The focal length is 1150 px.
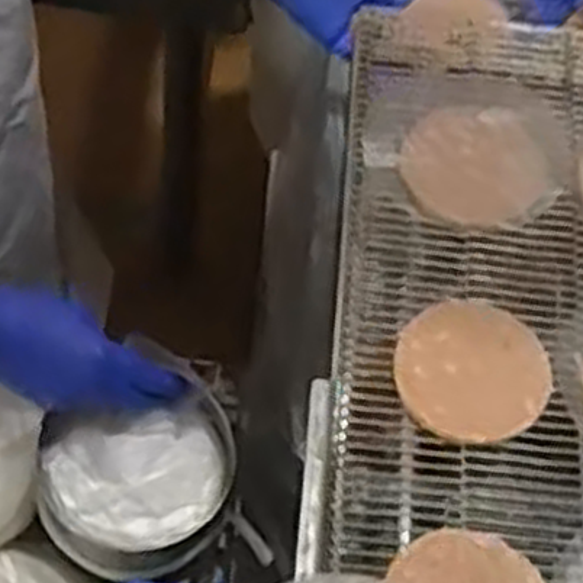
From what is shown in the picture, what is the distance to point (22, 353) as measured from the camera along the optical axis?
0.807 m

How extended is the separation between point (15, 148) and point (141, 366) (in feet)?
0.660

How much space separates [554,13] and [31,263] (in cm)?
48.3

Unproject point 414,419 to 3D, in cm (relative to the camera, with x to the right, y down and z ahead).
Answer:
(6.7, 7.0, 62.9)

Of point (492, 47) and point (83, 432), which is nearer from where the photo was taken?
point (492, 47)

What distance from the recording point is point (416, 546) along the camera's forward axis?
0.594 metres

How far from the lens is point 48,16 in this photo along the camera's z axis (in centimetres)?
163.7

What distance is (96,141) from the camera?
70.15 inches

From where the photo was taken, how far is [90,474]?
843 millimetres

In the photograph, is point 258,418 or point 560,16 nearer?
point 560,16

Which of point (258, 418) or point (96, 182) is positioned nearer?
point (258, 418)

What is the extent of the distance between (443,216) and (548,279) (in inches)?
2.86

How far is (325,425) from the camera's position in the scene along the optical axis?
62.0cm

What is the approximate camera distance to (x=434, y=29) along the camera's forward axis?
2.573 feet

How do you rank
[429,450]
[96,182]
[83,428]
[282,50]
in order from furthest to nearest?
1. [96,182]
2. [282,50]
3. [83,428]
4. [429,450]

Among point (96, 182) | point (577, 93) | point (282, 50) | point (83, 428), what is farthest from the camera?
point (96, 182)

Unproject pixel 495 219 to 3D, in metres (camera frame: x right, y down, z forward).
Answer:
(0.122, -0.043, 0.698)

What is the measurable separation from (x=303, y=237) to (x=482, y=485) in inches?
14.89

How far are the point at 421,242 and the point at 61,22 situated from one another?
42.98 inches

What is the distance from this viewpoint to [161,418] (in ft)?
2.873

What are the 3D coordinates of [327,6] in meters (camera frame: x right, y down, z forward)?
(0.025, -0.205, 0.841)

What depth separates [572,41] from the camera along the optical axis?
0.785 m

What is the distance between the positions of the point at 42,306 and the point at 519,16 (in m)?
0.385
